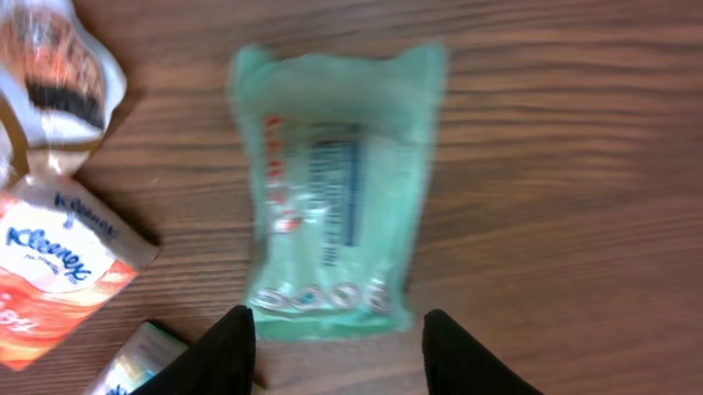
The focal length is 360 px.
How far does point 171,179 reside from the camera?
15.3cm

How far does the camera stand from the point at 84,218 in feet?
0.43

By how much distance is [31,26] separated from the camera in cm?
12.3

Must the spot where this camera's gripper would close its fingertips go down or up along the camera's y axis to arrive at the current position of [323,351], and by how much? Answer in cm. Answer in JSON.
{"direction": "down", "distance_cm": 4.7}

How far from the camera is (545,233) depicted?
17.1cm

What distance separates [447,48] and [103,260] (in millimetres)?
157

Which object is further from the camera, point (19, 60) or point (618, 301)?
point (618, 301)

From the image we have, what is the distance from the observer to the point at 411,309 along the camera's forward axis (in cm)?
18.1

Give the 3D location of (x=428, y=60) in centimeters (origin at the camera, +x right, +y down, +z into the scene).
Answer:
(3.2, -5.4, 14.2)

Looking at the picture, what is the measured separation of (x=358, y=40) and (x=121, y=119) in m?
0.10

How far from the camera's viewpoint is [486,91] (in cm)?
14.8

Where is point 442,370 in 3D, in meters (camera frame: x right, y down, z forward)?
(0.021, 0.039, 0.079)

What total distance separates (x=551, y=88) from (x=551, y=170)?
0.120 ft

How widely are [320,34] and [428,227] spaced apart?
3.77 inches

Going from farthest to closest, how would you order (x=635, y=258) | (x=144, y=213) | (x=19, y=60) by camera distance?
1. (x=635, y=258)
2. (x=144, y=213)
3. (x=19, y=60)

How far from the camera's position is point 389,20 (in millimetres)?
137

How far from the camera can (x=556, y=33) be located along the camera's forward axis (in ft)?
0.47

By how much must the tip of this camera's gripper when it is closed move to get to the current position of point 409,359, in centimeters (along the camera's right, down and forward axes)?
(3.3, 5.3, 9.6)

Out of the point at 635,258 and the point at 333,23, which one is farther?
the point at 635,258

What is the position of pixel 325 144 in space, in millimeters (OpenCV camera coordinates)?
(-8, -18, 124)

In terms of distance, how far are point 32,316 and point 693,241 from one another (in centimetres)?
29.6

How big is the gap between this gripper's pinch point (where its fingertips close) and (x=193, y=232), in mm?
98

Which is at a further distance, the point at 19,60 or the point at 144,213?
the point at 144,213

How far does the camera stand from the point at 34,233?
12.4 centimetres

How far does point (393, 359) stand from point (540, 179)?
0.12 metres

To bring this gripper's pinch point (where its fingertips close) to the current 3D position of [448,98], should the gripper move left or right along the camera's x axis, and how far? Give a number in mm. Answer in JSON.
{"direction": "right", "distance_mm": 42}

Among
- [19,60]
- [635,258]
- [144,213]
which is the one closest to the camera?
[19,60]
